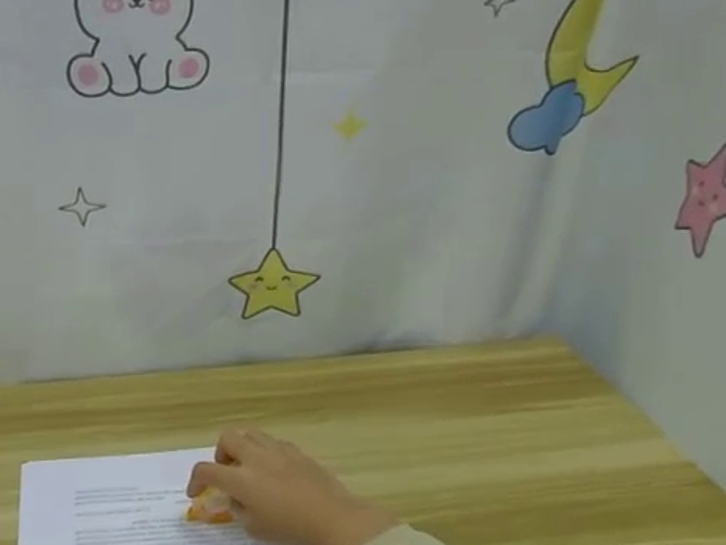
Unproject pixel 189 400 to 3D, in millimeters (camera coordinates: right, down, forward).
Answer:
(-166, 139, 729)

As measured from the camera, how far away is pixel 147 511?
0.586 meters

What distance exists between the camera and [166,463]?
644 millimetres

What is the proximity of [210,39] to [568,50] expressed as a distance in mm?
310

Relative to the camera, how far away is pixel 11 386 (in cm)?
71.2

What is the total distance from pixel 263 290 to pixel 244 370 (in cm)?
10.2

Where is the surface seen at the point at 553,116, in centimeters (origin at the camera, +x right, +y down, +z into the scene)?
(16.3, -15.6, 77.4)

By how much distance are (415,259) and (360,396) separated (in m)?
0.161

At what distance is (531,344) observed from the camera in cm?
91.8

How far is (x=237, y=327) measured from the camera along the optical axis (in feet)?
2.552

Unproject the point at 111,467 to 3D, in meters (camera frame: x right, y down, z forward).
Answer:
(-0.211, 0.187, 0.622)

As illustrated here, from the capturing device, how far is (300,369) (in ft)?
2.641

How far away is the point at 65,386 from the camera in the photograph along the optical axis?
0.724 metres

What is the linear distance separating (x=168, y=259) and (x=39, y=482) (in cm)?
25.3

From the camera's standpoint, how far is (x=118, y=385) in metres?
0.738

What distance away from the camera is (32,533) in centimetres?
54.4
